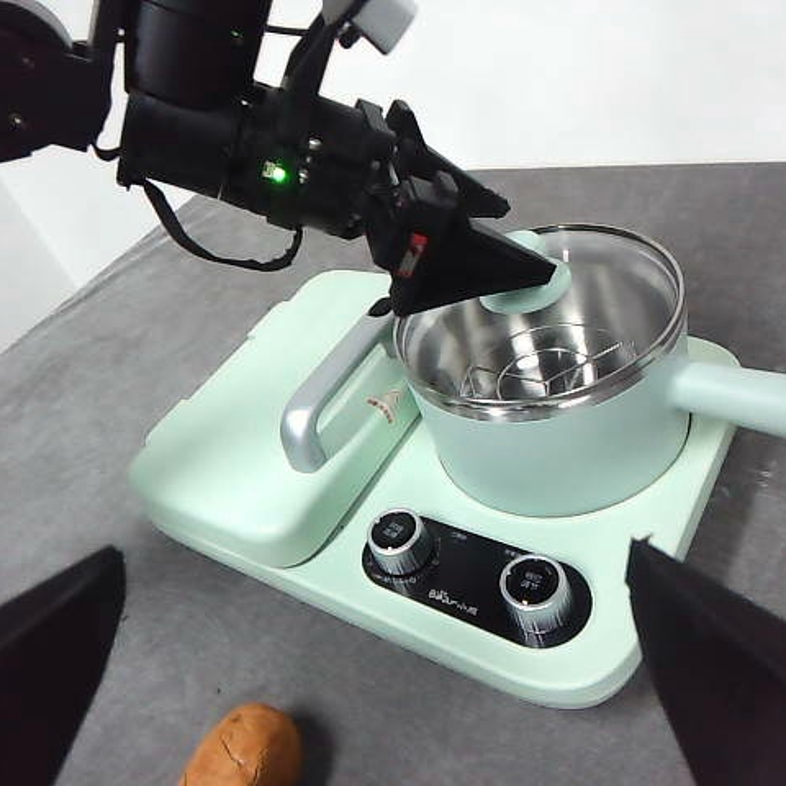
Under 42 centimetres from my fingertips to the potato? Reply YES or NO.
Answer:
YES
